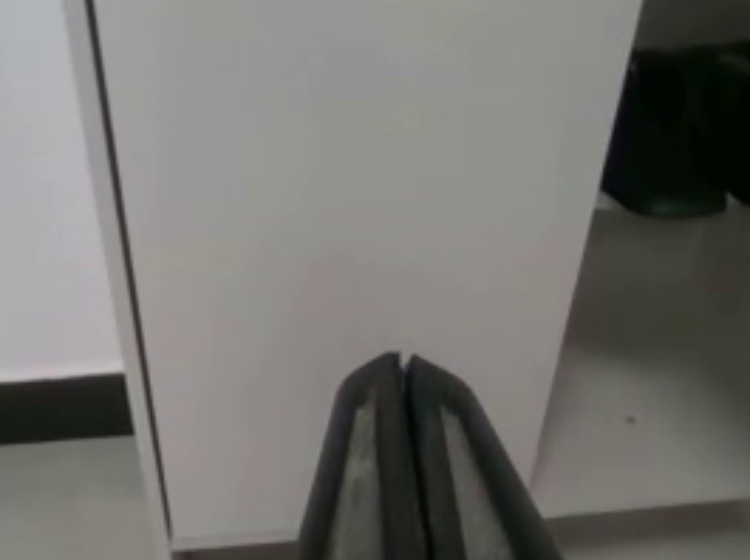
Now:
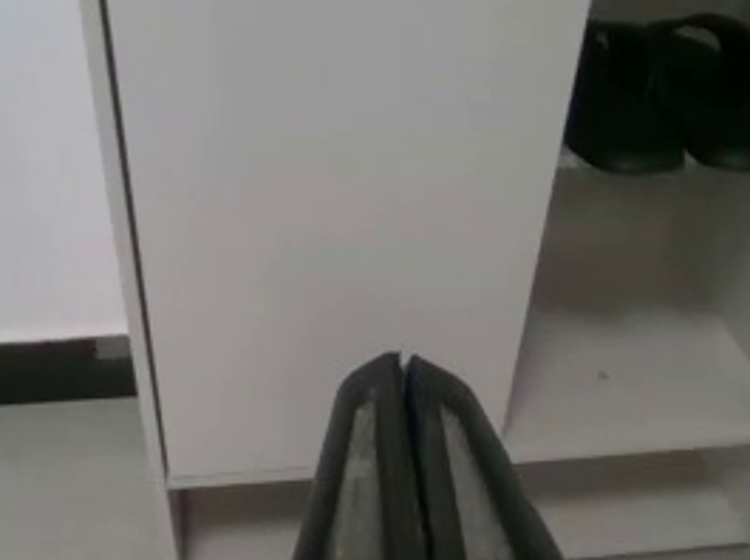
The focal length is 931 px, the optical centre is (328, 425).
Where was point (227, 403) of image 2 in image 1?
[234, 463]
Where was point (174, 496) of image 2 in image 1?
[177, 555]
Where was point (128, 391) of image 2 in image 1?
[125, 430]
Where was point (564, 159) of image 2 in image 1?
[601, 200]
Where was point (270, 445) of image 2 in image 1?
[276, 501]
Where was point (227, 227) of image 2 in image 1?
[234, 283]
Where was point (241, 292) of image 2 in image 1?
[249, 350]
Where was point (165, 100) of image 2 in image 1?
[165, 150]
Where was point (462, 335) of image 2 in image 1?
[487, 390]
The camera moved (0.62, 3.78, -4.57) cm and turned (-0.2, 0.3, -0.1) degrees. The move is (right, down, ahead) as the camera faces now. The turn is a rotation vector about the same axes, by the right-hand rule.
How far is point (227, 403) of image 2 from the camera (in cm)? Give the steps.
Same point in image 1: (234, 463)
Lens distortion: small
Corrected for the turn = (234, 463) rotated by (0.2, -0.3, 0.1) degrees = (229, 460)
Shift in y = 460 - 403 = 57 px
Pixels from centre = 460 - 425 = 35 px
Depth = (focal length × move down - pixels from centre × move ahead) / shift = (931 × 3.78 - 35 × (-4.57)) / 57 = (3519.18 - (-159.95)) / 57 = 3679.13 / 57 = 64.5 cm
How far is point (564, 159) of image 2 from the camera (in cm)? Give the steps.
Same point in image 1: (601, 200)
Lens distortion: small
Corrected for the turn = (601, 200) rotated by (0.2, -0.3, 0.1) degrees = (596, 197)
Shift in y = 197 - 159 = 38 px
Pixels from centre = 197 - 425 = -228 px
Depth = (focal length × move down - pixels from centre × move ahead) / shift = (931 × 3.78 - (-228) × (-4.57)) / 38 = (3519.18 - 1041.96) / 38 = 2477.22 / 38 = 65.2 cm
